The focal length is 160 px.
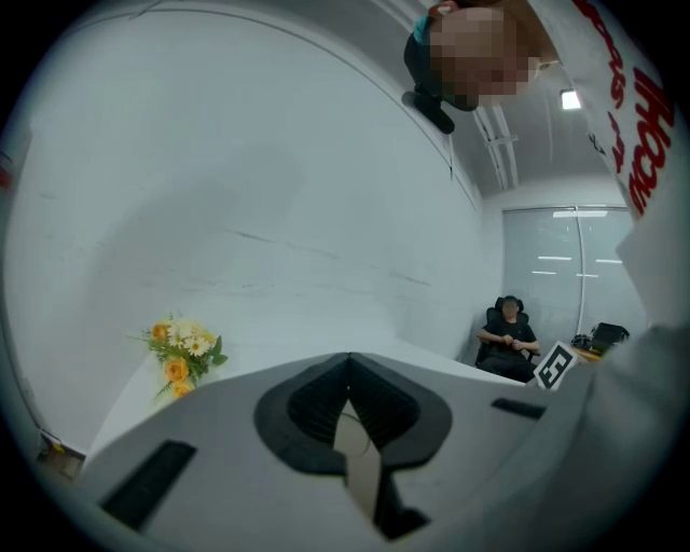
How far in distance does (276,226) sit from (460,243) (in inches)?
52.43

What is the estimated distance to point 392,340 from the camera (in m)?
0.73

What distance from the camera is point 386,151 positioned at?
0.60 m

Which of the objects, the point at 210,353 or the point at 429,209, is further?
the point at 429,209

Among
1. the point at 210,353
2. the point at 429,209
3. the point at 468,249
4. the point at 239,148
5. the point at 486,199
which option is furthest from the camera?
the point at 486,199

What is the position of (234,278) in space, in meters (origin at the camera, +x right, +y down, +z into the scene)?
(-0.275, 0.008, 0.361)

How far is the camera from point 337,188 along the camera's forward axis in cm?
49.8

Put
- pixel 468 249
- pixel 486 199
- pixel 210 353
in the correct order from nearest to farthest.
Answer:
pixel 210 353
pixel 468 249
pixel 486 199

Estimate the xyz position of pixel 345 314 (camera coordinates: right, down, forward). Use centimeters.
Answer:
(0.3, 13.7, 56.4)

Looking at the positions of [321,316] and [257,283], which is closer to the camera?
[257,283]

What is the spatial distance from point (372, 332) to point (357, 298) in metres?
0.18

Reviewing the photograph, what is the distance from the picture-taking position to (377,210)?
1.983 ft

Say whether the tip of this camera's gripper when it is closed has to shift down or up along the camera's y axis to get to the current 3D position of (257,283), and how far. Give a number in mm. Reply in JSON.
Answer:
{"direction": "up", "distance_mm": 34}

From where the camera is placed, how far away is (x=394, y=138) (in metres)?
0.63

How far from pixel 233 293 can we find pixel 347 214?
1.379 feet

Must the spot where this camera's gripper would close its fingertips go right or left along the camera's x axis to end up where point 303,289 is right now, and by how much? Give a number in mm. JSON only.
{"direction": "left", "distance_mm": 130}

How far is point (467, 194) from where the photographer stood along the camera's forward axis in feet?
4.03

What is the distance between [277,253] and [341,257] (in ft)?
0.67

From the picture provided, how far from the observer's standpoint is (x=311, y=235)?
46.6 cm

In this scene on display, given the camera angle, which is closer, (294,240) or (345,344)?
(294,240)

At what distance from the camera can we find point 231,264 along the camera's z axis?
0.35m

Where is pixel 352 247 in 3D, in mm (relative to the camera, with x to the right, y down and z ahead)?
(25, -97, 552)

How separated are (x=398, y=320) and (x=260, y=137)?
871mm

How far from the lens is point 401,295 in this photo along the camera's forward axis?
734mm

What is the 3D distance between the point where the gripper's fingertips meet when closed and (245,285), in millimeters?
376

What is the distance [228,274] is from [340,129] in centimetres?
60.2

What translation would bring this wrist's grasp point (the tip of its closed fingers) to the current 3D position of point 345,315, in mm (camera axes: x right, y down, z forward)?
(-5, 88, 455)
